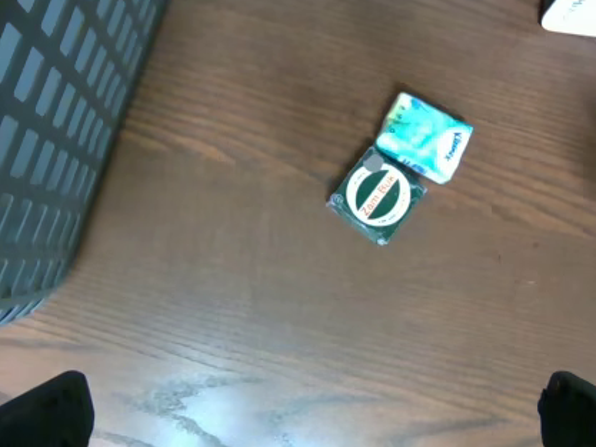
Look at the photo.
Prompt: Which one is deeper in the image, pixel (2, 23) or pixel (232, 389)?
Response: pixel (232, 389)

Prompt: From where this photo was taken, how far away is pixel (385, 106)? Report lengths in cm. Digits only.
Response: 43.6

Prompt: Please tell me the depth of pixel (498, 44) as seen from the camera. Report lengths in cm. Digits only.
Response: 45.0

